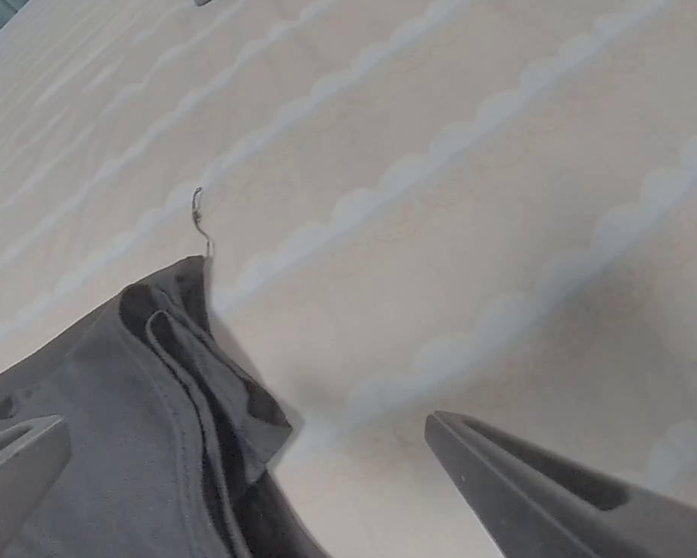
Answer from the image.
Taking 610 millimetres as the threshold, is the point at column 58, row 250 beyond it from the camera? No.
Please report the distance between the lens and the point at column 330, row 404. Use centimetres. 15.9 centimetres.
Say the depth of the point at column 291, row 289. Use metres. 0.180 metres.
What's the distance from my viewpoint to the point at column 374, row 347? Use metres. 0.162 metres.
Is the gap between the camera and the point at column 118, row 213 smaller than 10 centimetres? No.
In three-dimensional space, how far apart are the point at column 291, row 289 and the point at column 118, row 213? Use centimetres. 14.8 centimetres.
